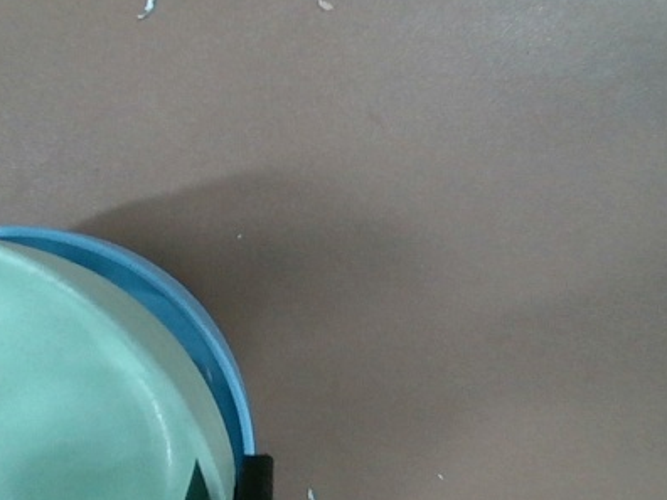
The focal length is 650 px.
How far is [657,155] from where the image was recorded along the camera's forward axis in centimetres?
21.2

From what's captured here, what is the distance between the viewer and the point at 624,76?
0.208 metres

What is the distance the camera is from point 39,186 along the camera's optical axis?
22.0cm

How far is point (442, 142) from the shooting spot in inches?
8.45

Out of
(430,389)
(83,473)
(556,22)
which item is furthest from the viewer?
(430,389)

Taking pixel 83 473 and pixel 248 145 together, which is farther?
pixel 248 145

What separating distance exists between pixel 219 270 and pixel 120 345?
0.056 m

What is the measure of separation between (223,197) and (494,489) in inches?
5.44

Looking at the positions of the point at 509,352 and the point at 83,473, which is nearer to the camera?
the point at 83,473

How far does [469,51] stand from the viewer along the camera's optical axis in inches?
8.25

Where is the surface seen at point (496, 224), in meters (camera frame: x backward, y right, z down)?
(-0.218, 0.053, -0.008)

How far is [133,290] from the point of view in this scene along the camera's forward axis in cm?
19.7

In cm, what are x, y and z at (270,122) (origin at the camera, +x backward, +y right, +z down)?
(-21.5, -2.1, -4.2)

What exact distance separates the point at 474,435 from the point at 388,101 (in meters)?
0.117

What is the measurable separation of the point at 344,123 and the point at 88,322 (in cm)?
10.2

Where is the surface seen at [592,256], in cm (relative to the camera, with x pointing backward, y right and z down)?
(-21.8, 8.3, 0.2)

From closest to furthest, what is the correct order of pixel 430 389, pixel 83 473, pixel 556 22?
pixel 83 473 < pixel 556 22 < pixel 430 389

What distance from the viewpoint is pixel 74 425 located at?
0.181 metres

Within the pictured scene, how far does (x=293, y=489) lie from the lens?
23.4 cm

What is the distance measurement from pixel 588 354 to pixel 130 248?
0.523 feet

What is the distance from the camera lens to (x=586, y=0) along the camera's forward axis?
0.672 feet
